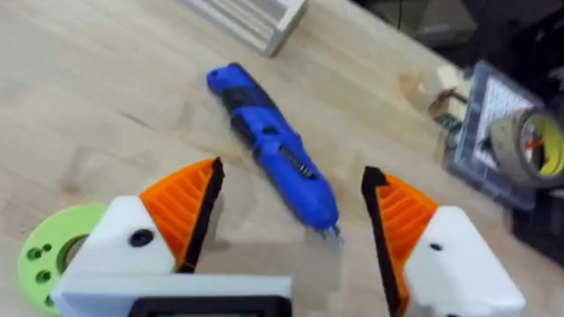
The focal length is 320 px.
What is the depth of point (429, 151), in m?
0.441
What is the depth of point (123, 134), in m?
0.316
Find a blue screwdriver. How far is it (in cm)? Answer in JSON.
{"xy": [274, 151], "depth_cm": 32.1}
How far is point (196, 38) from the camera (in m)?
0.375
